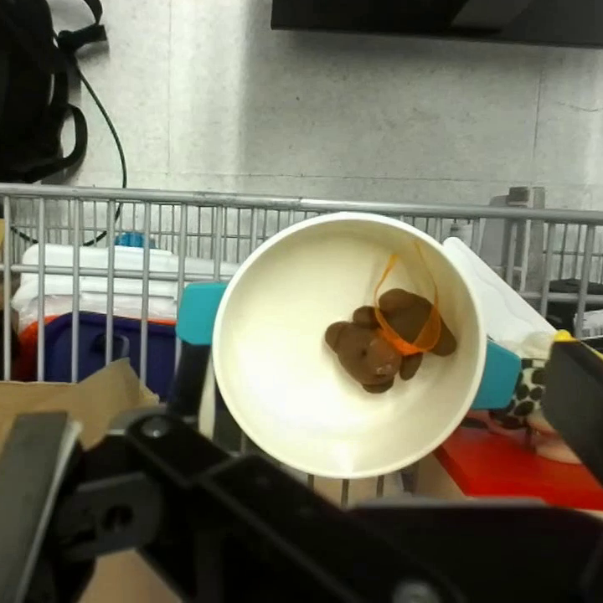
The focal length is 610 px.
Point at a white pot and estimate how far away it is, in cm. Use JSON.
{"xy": [277, 343], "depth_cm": 31.6}
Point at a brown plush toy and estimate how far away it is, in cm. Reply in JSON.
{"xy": [374, 347], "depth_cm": 30.7}
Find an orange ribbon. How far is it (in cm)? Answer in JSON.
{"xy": [407, 345], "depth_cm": 30.8}
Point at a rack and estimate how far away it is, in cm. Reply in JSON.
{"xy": [273, 202], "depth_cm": 32.9}
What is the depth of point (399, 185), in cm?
102.6
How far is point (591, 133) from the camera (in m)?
1.002
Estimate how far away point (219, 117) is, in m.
1.032
